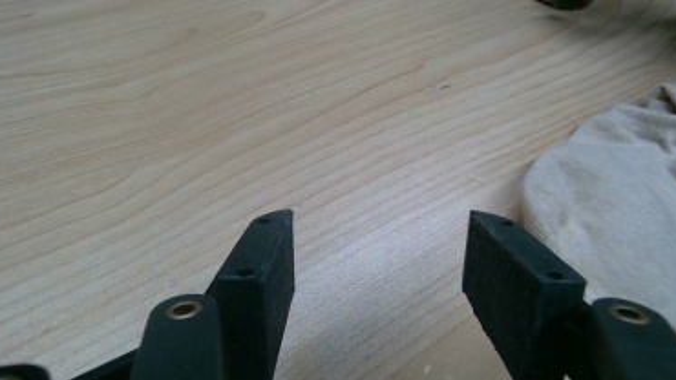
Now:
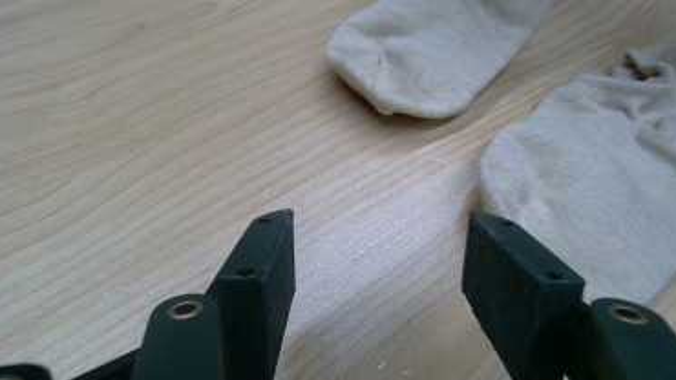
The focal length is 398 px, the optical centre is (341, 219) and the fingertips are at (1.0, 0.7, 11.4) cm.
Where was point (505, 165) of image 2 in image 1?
[546, 187]
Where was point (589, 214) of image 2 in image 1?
[626, 240]
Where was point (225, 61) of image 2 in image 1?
[274, 69]
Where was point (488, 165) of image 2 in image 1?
[532, 187]
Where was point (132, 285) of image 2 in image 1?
[190, 279]
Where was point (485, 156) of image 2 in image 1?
[528, 178]
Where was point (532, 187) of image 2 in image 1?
[570, 210]
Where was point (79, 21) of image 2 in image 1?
[135, 22]
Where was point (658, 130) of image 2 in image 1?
out of view
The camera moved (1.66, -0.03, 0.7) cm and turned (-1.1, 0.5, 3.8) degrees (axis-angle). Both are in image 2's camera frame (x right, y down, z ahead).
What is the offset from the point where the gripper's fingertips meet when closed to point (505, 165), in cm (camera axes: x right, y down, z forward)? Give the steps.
Same point in image 1: (546, 187)
Lens distortion: small
With the camera's turn undone = (546, 187) rotated by (1.1, -0.5, -3.8) degrees = (539, 166)
Disparity in x = 539 - 505 = 34 px
Pixels from centre = 539 - 341 = 198 px
Depth = (focal length * move right - pixels from centre * move ahead) / disparity = (398 * 1.66 - 198 * 0.7) / 34 = (660.68 - 138.6) / 34 = 522.08 / 34 = 15.4 cm
Right of the camera = (x - centre x) * depth / focal length = (505 - 341) * 15.4 / 398 = 6.3 cm
Down from the camera = (y - centre y) * depth / focal length = (165 - 219) * 15.4 / 398 = -2.1 cm
From the fingertips = (right, down, depth) - fingertips = (6.3, -2.1, 15.4) - (1.0, 0.7, 11.4) = (5.3, -2.8, 4.0) cm
Between the fingers? no
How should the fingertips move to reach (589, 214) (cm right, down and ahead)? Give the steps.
Same point in image 1: (626, 240)
Lens distortion: small
With the camera's turn undone = (626, 240) rotated by (1.1, -0.5, -3.8) degrees = (621, 214)
Disparity in x = 621 - 589 = 32 px
Pixels from centre = 621 - 341 = 280 px
Depth = (focal length * move right - pixels from centre * move ahead) / disparity = (398 * 1.66 - 280 * 0.7) / 32 = (660.68 - 196) / 32 = 464.68 / 32 = 14.5 cm
Right of the camera = (x - centre x) * depth / focal length = (589 - 341) * 14.5 / 398 = 9.0 cm
Down from the camera = (y - centre y) * depth / focal length = (214 - 219) * 14.5 / 398 = -0.2 cm
From the fingertips = (right, down, depth) - fingertips = (9.0, -0.2, 14.5) - (1.0, 0.7, 11.4) = (8.0, -0.9, 3.1) cm
Between the fingers? no
